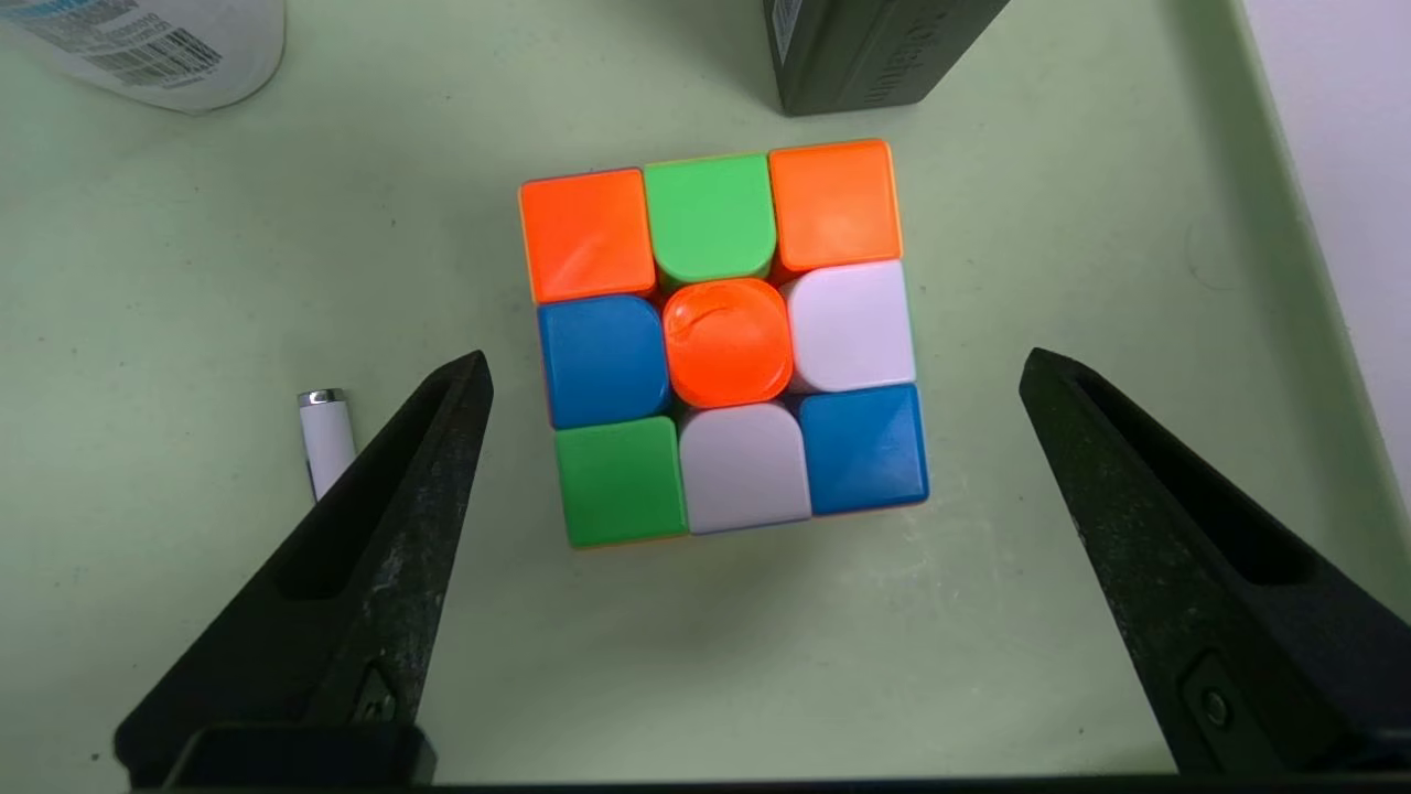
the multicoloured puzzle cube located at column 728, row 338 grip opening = 5.2 cm
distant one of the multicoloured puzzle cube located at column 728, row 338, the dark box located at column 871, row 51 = The dark box
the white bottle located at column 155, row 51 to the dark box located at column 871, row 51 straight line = 13.0 cm
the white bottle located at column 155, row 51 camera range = 12.8 cm
